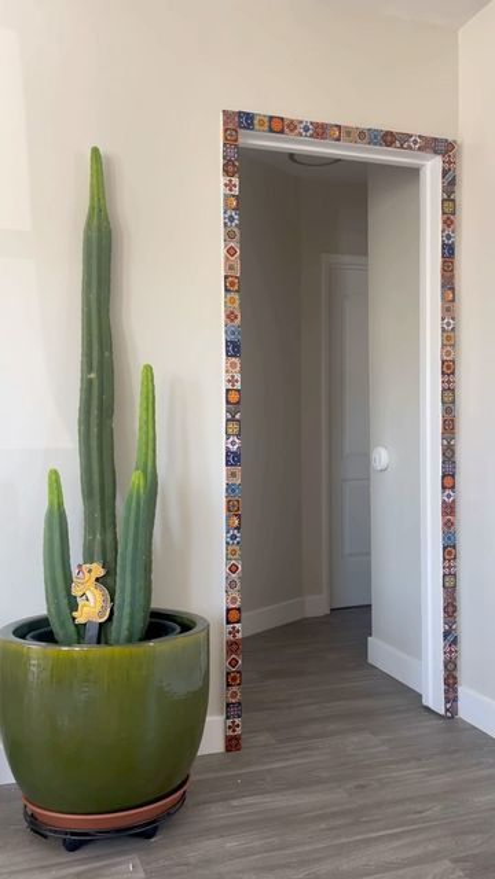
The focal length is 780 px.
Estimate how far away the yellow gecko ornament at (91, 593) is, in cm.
213.5
